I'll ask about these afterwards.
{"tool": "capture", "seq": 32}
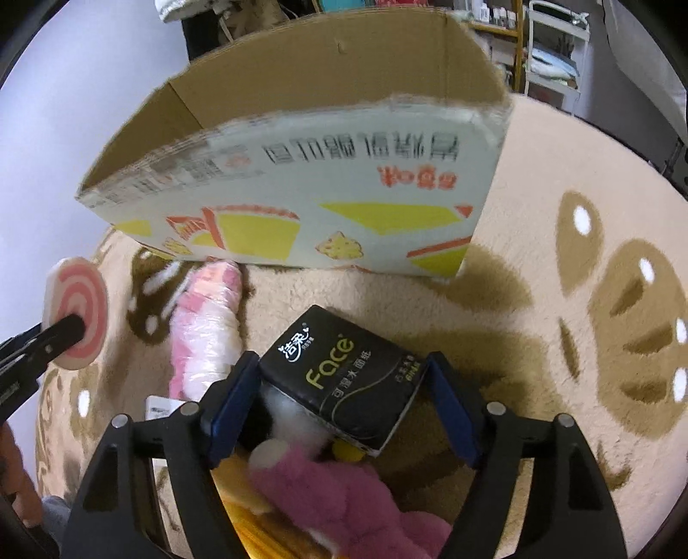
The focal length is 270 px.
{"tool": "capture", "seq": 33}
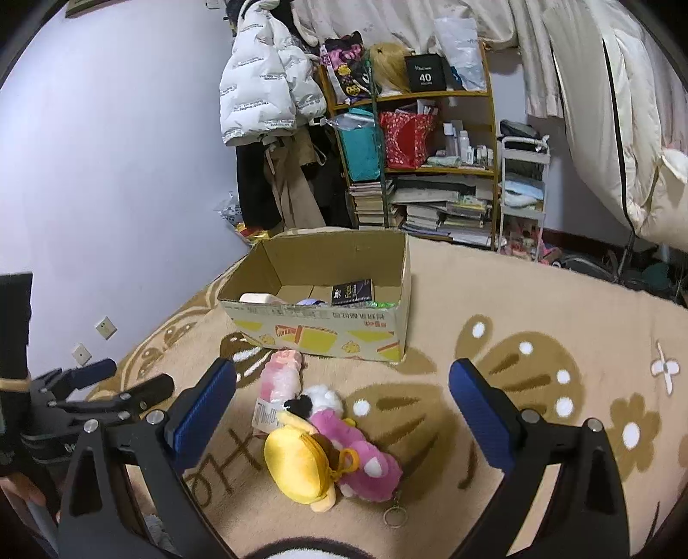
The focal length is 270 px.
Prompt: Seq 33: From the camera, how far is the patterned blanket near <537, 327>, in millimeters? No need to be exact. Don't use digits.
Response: Three hundred eight millimetres

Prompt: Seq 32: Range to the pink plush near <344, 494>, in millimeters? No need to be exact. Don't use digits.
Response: Seventy-seven millimetres

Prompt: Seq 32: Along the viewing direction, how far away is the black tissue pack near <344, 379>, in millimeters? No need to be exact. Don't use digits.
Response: One hundred three millimetres

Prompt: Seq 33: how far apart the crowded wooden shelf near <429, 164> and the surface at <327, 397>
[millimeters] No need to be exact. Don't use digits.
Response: One thousand forty millimetres

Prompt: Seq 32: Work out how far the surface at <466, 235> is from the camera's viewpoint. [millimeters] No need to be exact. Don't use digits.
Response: Ninety-nine millimetres

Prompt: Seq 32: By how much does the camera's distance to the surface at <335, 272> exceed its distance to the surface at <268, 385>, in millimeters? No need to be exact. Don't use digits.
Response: Fifty-four millimetres

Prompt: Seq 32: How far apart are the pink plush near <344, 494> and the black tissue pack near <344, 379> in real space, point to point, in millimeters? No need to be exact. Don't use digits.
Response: Forty-nine millimetres

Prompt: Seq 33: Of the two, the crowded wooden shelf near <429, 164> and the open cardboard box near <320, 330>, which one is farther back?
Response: The crowded wooden shelf

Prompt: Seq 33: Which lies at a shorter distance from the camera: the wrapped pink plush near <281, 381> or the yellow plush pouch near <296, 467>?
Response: The yellow plush pouch

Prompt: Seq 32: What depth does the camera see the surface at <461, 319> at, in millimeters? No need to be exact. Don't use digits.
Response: One hundred thirty-four millimetres

